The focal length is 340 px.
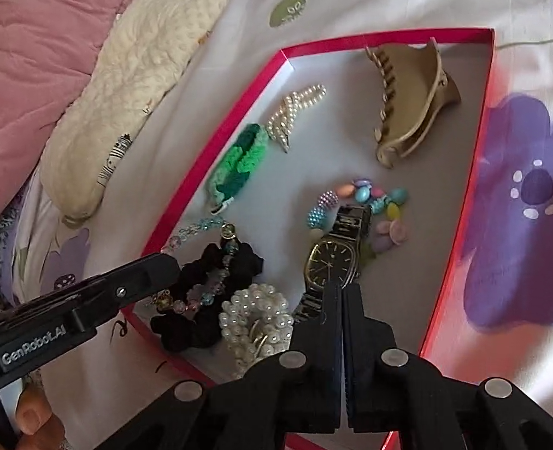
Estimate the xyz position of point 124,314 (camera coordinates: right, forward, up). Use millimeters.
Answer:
(-119, 236, -69)

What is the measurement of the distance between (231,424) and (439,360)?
0.112 metres

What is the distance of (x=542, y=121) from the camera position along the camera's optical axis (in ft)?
0.511

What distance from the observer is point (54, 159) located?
1.423 feet

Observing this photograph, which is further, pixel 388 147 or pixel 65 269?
pixel 65 269

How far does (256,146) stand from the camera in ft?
0.891

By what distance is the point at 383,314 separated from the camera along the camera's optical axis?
0.518 ft

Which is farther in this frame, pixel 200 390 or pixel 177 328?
pixel 177 328

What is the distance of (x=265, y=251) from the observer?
222 millimetres

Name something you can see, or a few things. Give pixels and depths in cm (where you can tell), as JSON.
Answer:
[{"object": "red-rimmed shallow box", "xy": [215, 152], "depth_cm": 28.6}, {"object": "silver watch", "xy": [332, 262]}]

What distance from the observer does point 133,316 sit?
0.240 meters

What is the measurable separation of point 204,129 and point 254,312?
0.770 feet

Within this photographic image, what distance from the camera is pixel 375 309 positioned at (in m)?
0.161

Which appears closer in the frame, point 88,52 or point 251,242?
point 251,242

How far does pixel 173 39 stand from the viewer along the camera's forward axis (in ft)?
1.524

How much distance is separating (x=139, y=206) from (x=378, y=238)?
265 millimetres

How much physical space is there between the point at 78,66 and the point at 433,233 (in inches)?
26.09

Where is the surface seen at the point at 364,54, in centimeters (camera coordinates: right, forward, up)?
(7.4, 26.4, 15.2)
